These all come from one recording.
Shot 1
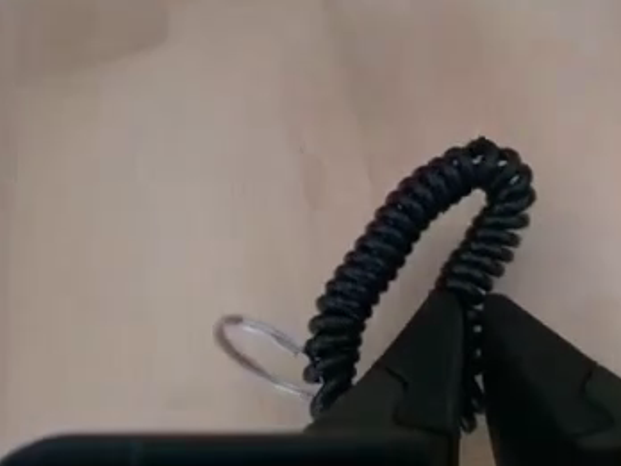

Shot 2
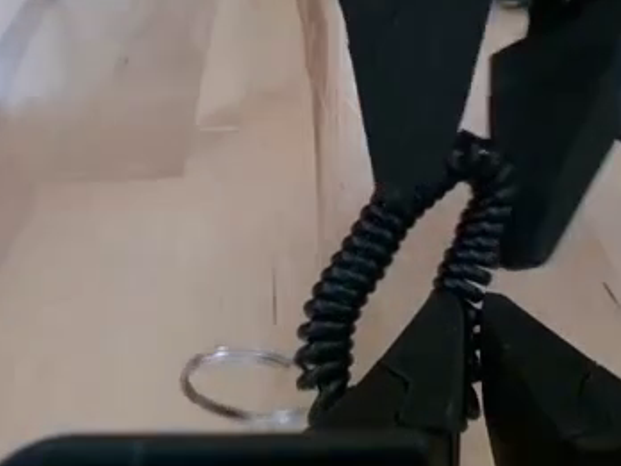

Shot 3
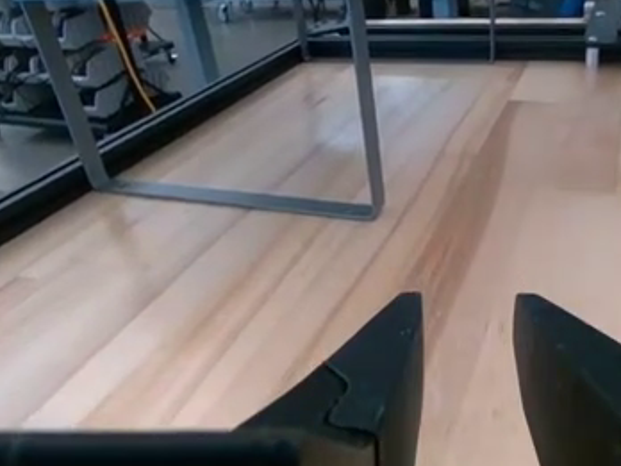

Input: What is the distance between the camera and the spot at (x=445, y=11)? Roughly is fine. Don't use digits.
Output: Two hundred seven centimetres.
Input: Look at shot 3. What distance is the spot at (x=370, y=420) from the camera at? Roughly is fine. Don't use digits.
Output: Six centimetres.
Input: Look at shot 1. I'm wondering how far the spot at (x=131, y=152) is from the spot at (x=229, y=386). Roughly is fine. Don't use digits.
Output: Seven centimetres.
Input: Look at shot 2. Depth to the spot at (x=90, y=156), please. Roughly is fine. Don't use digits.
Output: Twenty-three centimetres.
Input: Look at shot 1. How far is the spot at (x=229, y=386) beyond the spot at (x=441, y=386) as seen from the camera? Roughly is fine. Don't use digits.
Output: Six centimetres.
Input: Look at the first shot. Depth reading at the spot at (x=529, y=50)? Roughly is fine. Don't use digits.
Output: Fourteen centimetres.
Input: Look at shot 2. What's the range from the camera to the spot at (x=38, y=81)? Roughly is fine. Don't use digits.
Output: Twenty-six centimetres.
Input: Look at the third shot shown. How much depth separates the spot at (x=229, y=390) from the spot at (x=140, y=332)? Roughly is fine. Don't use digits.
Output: Four centimetres.
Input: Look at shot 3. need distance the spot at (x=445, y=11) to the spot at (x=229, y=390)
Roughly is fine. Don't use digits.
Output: Two hundred ten centimetres.
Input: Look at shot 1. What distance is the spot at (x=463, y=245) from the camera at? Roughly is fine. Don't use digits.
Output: Eleven centimetres.
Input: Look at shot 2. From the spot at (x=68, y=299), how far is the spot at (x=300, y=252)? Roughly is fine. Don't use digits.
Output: Seven centimetres.
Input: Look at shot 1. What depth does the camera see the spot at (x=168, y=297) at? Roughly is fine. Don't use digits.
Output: Fourteen centimetres.
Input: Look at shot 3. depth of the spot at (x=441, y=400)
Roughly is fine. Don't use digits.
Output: Twenty-one centimetres.
